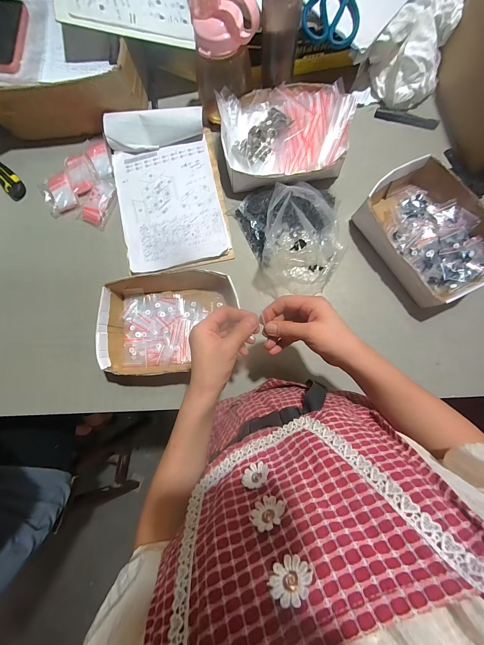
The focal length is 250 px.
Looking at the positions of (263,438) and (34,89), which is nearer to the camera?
(263,438)

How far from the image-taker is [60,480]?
0.71 meters

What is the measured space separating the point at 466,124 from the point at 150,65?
2.375ft

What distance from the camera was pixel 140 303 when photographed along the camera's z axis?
0.52 m

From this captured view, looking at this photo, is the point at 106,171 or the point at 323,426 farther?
the point at 106,171

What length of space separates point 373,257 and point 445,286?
0.14 meters

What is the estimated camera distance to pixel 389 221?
514 mm

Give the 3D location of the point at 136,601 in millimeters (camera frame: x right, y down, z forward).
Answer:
(-91, 242, 220)

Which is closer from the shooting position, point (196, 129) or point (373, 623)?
point (373, 623)

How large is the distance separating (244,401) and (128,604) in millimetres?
239

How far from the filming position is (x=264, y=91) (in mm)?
530

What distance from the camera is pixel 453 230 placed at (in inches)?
18.78

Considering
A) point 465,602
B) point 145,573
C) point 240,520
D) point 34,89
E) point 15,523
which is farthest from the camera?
point 15,523

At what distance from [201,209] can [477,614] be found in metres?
0.61

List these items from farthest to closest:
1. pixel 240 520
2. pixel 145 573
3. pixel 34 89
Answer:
pixel 34 89
pixel 145 573
pixel 240 520

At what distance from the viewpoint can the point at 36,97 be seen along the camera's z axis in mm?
495

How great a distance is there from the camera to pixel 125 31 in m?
0.48

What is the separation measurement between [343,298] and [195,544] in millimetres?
462

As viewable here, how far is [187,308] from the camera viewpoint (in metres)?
0.52

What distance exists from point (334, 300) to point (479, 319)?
10.63 inches

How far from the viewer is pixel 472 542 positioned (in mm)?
158

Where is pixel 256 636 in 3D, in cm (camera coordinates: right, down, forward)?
(0.9, 18.8, 15.3)

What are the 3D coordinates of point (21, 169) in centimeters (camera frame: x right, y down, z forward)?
(-49.2, -34.1, 56.7)
